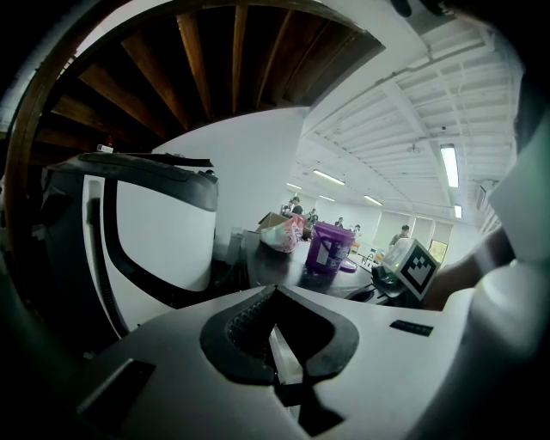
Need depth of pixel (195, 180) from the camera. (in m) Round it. 0.3 m
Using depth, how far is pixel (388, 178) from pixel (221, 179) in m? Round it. 4.0 m
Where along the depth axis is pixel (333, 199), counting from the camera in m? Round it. 4.9 m
